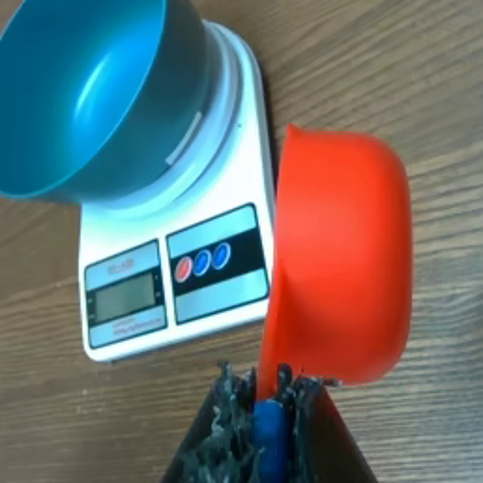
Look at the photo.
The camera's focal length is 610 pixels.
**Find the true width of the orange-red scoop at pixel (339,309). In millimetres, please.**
28 mm, roughly.

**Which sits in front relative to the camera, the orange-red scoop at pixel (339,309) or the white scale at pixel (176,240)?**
The orange-red scoop, by the look of it.

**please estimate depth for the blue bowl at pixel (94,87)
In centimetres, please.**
Roughly 43 cm.

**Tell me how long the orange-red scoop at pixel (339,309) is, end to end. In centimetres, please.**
Somewhere around 5 cm.

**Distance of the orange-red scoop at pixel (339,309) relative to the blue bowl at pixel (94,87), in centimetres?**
About 35 cm.

